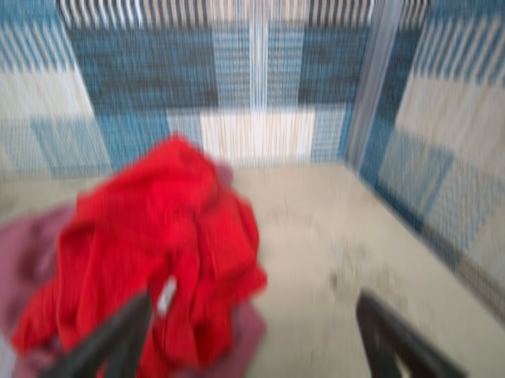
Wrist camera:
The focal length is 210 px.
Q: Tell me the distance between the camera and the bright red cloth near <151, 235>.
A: 18.7 cm
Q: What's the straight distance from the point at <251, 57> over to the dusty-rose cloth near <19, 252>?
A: 42.1 cm
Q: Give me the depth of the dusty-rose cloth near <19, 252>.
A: 18.6 cm
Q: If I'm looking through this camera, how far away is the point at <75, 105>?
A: 42.6 cm
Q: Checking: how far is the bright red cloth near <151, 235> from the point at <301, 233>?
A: 19.7 cm
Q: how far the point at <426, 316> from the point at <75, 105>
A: 63.0 cm
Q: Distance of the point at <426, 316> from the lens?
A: 21.1 cm
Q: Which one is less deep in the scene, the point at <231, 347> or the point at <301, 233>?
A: The point at <231, 347>
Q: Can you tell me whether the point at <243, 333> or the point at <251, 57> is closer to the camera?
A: The point at <243, 333>
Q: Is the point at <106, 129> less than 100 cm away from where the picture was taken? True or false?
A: True
